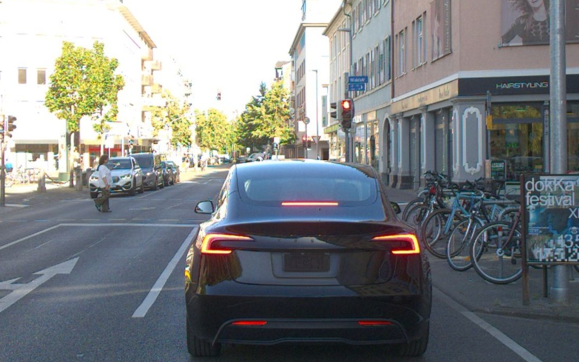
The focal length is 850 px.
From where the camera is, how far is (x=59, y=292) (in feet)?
31.1

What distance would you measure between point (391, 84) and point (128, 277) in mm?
31303

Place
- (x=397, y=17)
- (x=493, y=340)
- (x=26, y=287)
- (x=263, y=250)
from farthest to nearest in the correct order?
(x=397, y=17) → (x=26, y=287) → (x=493, y=340) → (x=263, y=250)

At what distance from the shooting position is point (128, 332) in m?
7.37

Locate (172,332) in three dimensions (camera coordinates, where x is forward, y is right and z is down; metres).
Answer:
(7.57, -1.04, 1.28)

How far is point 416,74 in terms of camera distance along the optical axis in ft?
114

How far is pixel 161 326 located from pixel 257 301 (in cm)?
216

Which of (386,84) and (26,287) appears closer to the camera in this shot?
(26,287)

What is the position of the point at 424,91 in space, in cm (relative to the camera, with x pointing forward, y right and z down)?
(3257, 521, -328)

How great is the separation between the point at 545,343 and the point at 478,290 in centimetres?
251

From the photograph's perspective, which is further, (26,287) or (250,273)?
(26,287)

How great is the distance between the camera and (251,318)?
18.8 feet

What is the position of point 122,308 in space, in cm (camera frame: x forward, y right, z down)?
(850, -167, 122)

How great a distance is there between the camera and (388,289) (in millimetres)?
5780

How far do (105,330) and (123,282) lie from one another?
2811 mm

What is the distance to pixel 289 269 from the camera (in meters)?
5.72

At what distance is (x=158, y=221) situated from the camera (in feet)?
64.3

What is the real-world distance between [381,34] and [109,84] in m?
17.7

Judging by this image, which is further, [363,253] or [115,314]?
[115,314]

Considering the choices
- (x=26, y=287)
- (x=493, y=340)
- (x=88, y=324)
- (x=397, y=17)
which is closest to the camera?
(x=493, y=340)

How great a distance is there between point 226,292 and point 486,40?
23025 millimetres

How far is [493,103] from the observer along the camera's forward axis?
2737 centimetres

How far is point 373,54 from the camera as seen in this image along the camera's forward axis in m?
45.4
